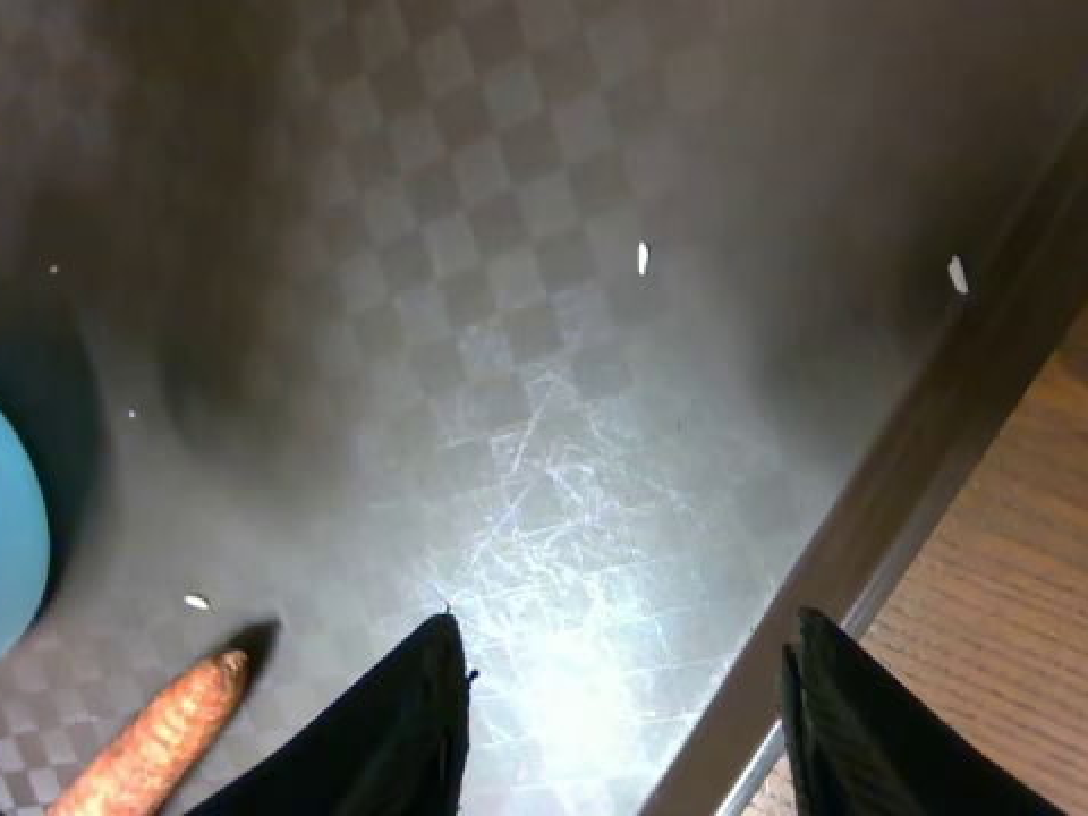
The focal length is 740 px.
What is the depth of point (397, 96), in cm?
16.6
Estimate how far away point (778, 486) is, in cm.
15.5
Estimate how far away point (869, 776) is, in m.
0.061
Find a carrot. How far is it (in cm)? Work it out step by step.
Location: (132, 774)
Endpoints: (133, 721), (187, 771)
Size in pixels = √((187 - 133)² + (771 - 721)²) = 74 px
True size ≈ 2.0 cm
Distance from the camera = focal length × true size / size in pixels = 740 × 2.0 / 74 = 20.0 cm
